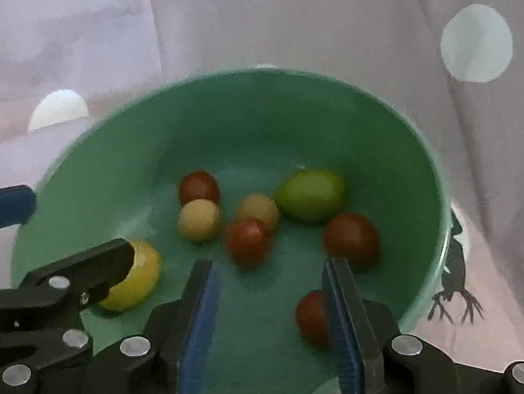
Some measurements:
The green bowl seen at [248, 128] doesn't move. Which way, right or left, does the small red tomato seen at [350, 238] need to travel in the image to reach it?
[a] left [b] right
-> [a]
quick one: does the red fruit seen at [197, 184] move right or left to get to the green oval fruit seen at [310, 196]?
[a] right [b] left
-> [a]
To head to the green oval fruit seen at [310, 196], should the green bowl seen at [248, 128] move down or up in the image?
[a] down [b] up
-> [a]
width of the green oval fruit seen at [310, 196] more than 2 cm?
[a] No [b] Yes
-> [b]
Starting at the small red tomato seen at [350, 238] in the picture, would you move down or up to reach the green bowl seen at [248, 128]?
[a] up [b] down
-> [a]
